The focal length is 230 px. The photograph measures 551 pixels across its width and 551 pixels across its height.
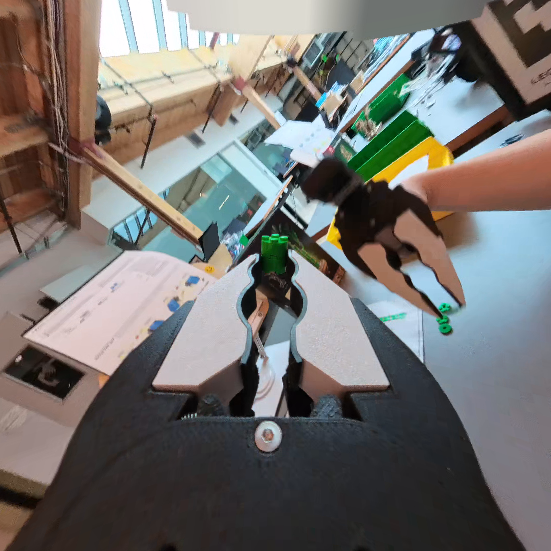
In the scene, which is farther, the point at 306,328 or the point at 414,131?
the point at 414,131

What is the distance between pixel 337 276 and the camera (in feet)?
2.114

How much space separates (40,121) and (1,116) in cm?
29.5

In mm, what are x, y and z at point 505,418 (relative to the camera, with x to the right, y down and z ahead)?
(238, 148, 239)

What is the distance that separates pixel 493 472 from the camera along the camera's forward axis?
0.729ft

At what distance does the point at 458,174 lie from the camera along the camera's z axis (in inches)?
11.52

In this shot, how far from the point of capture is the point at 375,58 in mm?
3415

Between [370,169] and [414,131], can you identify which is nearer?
[414,131]

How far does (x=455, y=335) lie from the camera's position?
32.7 centimetres

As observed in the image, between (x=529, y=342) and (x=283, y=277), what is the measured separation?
1.357ft

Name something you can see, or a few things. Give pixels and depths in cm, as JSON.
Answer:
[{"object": "dark green round studded brick", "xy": [273, 250], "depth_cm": 13.4}]

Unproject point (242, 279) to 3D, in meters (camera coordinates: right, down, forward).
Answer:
(-0.016, 0.002, 0.108)

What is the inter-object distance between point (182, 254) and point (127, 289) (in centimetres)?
420.3

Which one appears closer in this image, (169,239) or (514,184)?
(514,184)

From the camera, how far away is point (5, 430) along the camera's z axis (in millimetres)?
2888

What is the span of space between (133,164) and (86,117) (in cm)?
222.9

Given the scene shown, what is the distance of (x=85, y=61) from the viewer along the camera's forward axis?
6.887ft

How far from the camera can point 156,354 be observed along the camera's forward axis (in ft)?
0.239
